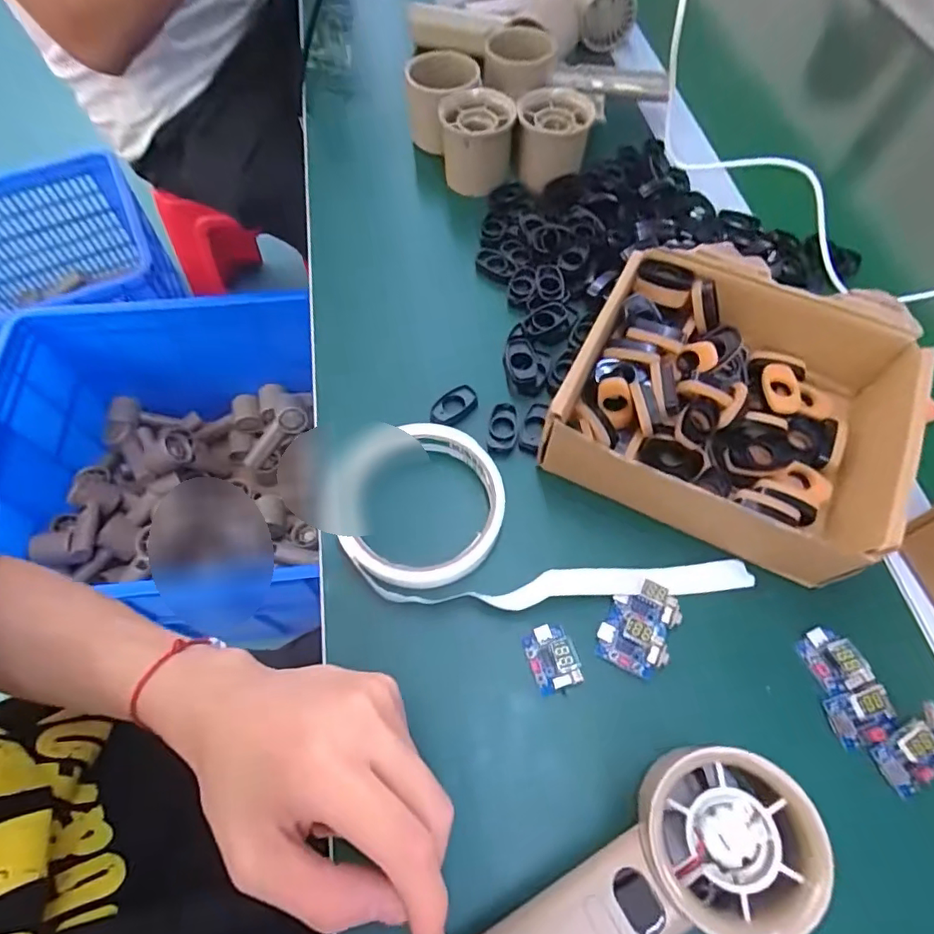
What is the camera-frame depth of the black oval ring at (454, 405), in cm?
33.9
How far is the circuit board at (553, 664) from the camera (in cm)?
26.8
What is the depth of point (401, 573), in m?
0.29
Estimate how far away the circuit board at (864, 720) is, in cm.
25.4
